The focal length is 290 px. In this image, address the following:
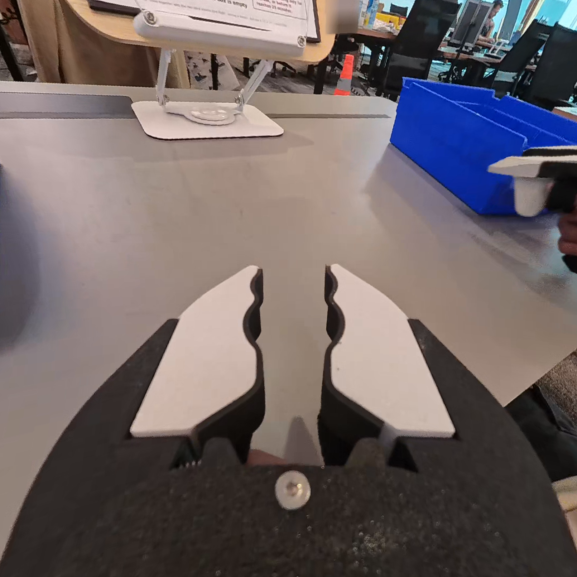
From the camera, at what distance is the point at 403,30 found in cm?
230.8

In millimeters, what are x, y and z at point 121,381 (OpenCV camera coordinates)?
(-42, 23, 74)

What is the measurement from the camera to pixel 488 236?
1.170ft

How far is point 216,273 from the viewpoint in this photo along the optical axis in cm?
24.8

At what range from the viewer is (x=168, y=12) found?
0.328 metres

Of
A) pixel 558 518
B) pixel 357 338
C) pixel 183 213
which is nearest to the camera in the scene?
pixel 558 518

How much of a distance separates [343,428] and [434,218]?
0.368 metres

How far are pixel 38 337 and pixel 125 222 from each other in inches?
5.18

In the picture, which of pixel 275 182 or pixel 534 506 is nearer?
pixel 534 506

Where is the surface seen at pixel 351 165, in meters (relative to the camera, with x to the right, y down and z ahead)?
(0.101, -0.197, 0.457)

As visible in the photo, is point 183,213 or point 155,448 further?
point 183,213

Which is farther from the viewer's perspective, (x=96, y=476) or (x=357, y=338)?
(x=357, y=338)

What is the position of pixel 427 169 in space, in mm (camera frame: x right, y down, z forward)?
(234, -201, 477)

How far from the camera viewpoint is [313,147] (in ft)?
1.596

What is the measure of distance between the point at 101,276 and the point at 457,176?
0.474 m

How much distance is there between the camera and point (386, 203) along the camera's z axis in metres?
0.382

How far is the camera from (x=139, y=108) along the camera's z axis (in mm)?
487

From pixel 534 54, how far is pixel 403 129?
12.029 feet

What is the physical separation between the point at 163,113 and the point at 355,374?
0.567 metres

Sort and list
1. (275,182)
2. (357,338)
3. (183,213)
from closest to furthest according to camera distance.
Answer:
(357,338)
(183,213)
(275,182)

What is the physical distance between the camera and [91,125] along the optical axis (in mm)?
425

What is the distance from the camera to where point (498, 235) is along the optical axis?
0.360 metres

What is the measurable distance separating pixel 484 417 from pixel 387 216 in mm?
327
